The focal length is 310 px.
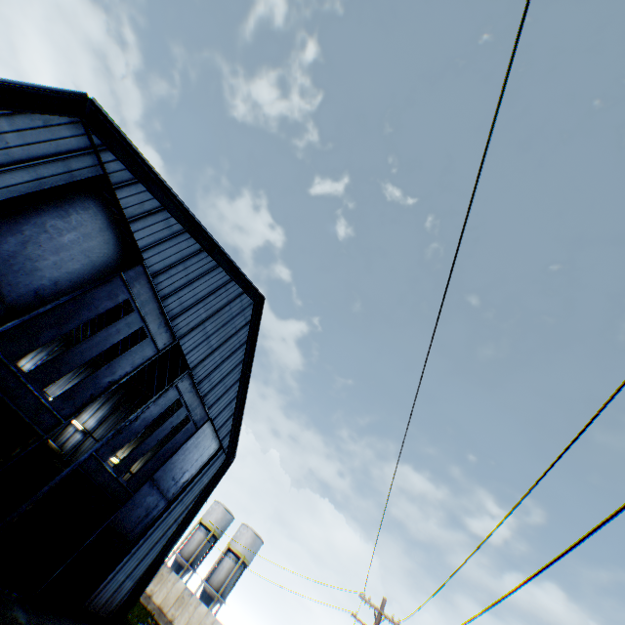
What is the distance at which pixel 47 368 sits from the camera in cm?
1132

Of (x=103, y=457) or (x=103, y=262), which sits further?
(x=103, y=457)

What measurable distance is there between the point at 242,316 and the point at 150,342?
20.7ft

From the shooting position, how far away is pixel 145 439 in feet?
53.4

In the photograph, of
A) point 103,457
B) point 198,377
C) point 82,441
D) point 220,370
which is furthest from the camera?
point 82,441

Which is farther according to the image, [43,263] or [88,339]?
[88,339]

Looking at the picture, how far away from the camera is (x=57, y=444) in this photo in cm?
2734

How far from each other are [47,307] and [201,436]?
1282 cm

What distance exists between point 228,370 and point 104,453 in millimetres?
7776

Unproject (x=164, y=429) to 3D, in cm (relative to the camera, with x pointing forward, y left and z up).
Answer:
(1716, 812, -641)

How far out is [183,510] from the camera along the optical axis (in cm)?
2123

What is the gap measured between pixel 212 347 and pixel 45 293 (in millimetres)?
8696

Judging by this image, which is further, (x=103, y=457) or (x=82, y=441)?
(x=82, y=441)

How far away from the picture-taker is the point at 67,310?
11.3m

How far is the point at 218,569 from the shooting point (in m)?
41.3

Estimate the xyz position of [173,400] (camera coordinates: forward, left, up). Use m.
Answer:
(17.03, 7.58, -4.82)

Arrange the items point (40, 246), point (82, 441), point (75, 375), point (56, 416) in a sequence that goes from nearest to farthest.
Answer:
point (40, 246), point (56, 416), point (82, 441), point (75, 375)

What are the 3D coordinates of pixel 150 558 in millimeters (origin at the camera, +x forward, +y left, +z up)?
(19969, 10328, -15694)

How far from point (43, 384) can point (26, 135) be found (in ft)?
27.0

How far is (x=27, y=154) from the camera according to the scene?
30.2ft

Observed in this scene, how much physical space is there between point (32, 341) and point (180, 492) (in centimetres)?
1421

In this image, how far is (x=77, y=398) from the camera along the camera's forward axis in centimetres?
1260

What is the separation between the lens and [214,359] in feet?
62.5
